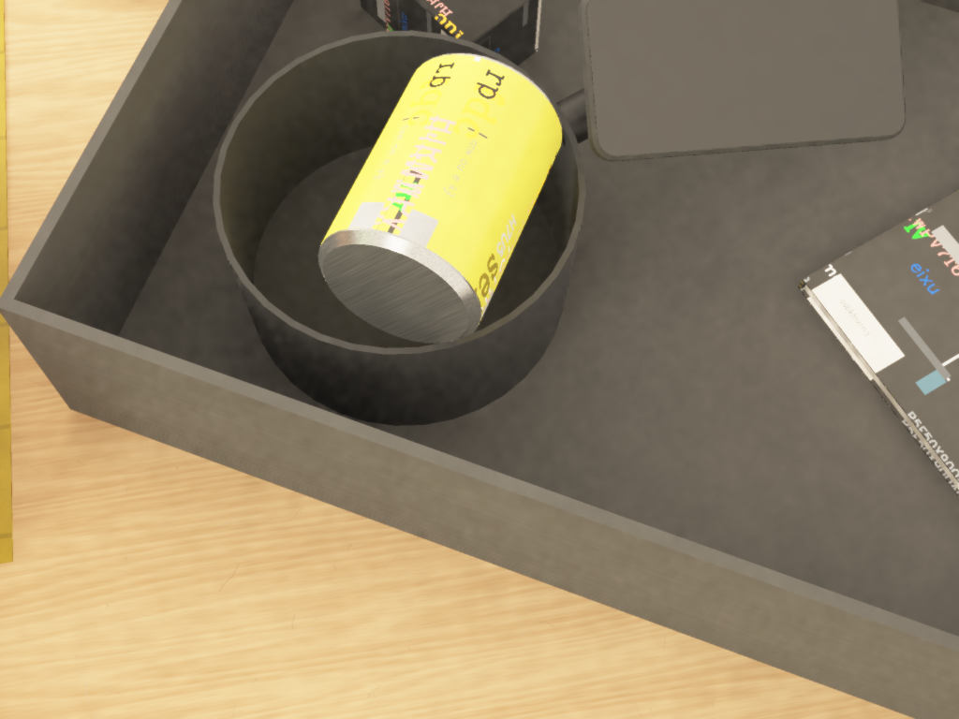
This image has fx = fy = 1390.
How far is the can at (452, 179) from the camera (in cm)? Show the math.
Actual size: about 12.6 cm
Endpoints: (378, 328), (509, 66)
Size in the image = sqrt((509 - 378)^2 + (328 - 66)^2) = 293 px
Depth = focal length * actual size / size in the image = 1390 * 12.6 / 293 = 59.8 cm
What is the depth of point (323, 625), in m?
0.65
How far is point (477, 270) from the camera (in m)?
0.56
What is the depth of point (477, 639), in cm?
64.9
